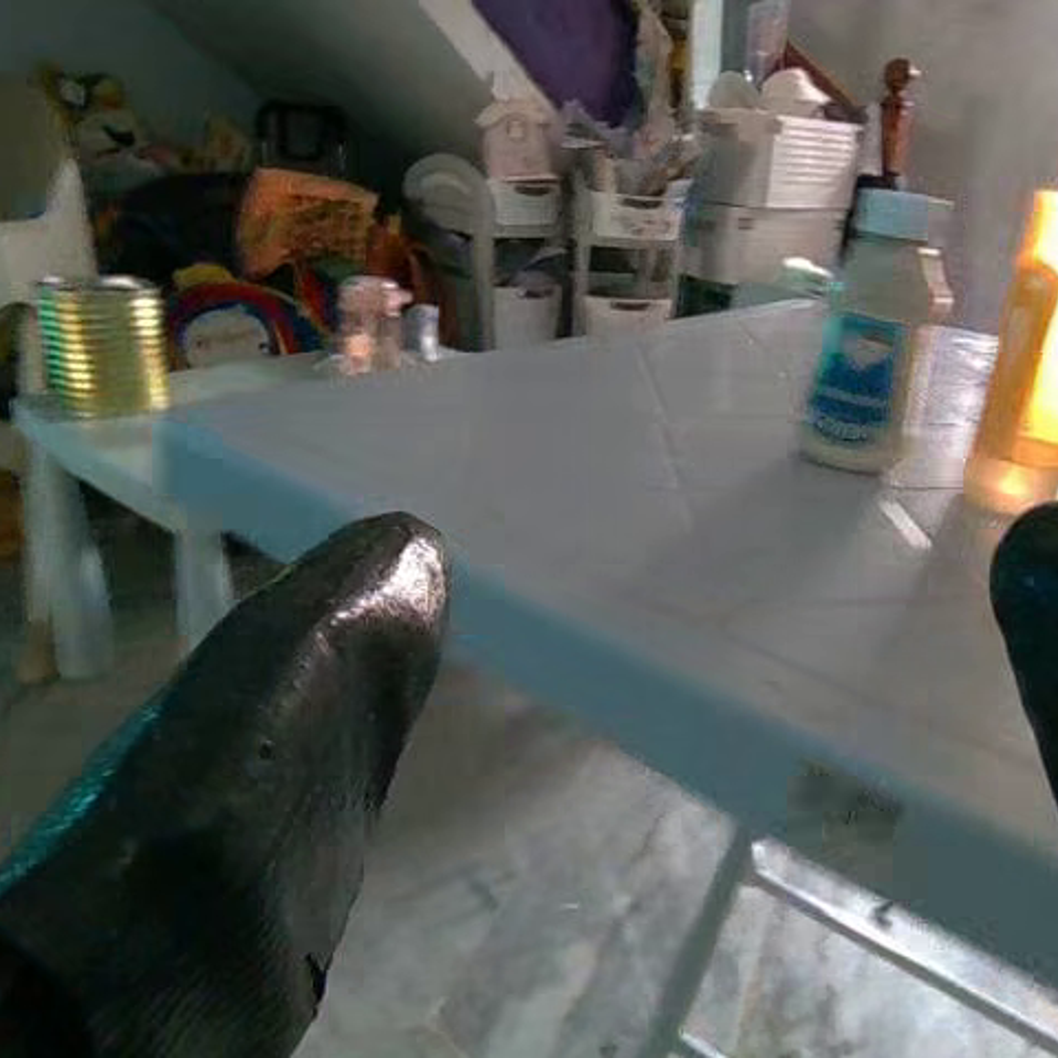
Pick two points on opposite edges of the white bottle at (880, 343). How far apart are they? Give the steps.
Actual size ≈ 13.1 cm
Edges: (849, 468), (918, 197)
Size in pixels = sqrt((918 - 849)^2 + (468 - 197)^2) = 280 px
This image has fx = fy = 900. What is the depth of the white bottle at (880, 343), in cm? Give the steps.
Distance = focal length * actual size / size in pixels = 900 * 13.1 / 280 = 42.1 cm
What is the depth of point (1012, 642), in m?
0.10
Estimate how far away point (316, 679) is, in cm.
7.0
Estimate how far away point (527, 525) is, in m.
0.36
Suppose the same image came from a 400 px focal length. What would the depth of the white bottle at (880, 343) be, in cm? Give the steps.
Distance = focal length * actual size / size in pixels = 400 * 13.1 / 280 = 18.7 cm
